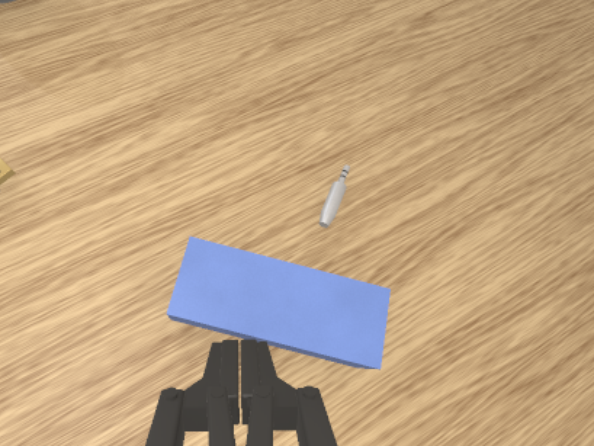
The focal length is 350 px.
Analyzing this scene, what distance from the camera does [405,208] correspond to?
0.725ft

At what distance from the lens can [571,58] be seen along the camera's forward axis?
302mm

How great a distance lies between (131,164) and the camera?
0.188 m

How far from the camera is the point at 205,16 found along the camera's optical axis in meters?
0.240

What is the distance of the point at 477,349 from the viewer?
0.651ft

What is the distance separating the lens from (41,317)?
0.147 m

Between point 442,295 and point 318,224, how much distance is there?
0.078 m

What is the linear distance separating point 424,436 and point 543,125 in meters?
0.215

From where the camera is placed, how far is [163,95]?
0.210 m

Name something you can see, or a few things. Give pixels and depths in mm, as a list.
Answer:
- plug [333, 199]: 202 mm
- block [281, 304]: 156 mm

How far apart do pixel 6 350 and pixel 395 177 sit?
229 mm

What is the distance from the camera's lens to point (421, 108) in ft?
0.829

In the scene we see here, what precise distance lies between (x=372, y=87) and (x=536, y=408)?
205 millimetres

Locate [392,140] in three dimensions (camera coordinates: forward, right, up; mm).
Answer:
(238, 56, 49)

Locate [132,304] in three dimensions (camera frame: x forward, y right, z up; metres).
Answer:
(0.160, -0.083, -0.041)
